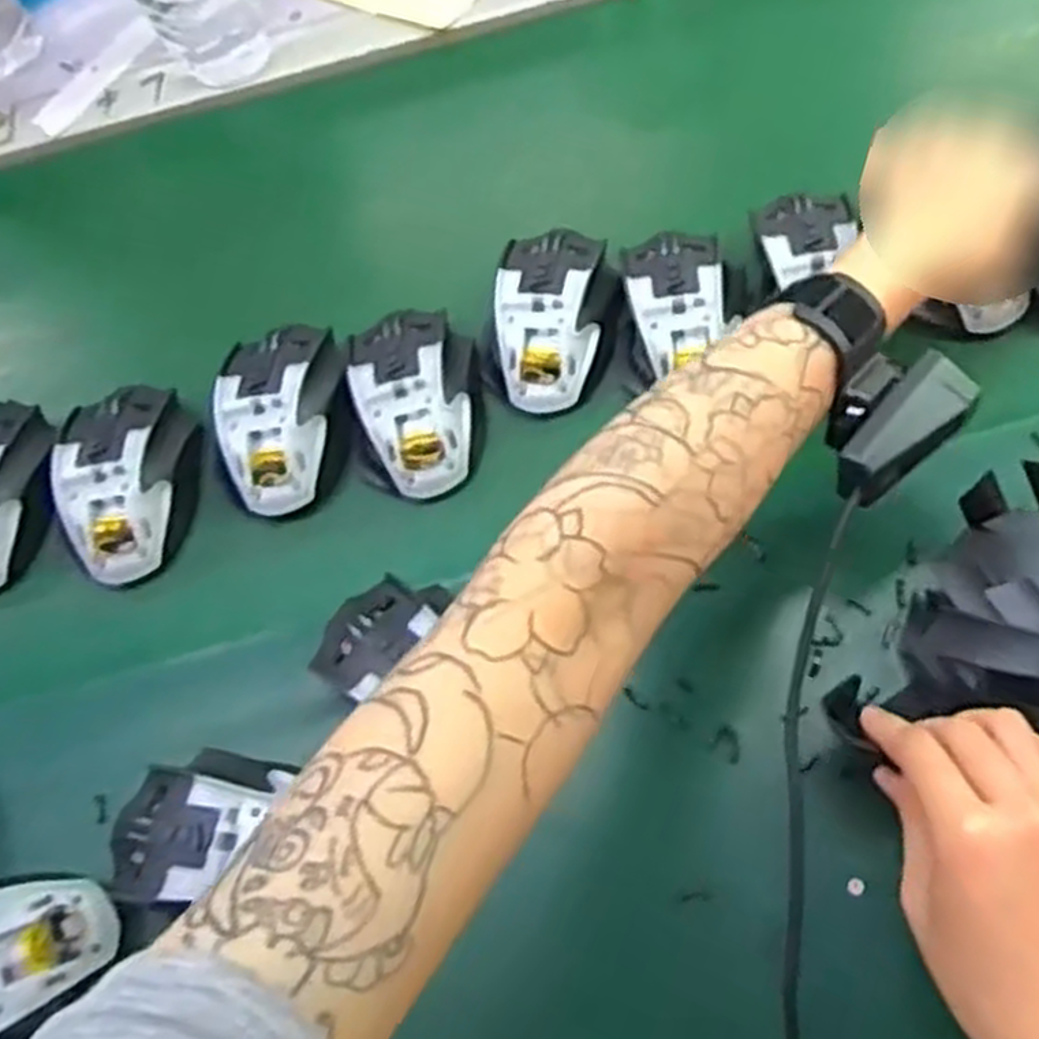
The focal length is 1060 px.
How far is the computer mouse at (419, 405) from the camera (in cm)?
58.8
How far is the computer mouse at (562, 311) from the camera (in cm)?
60.2
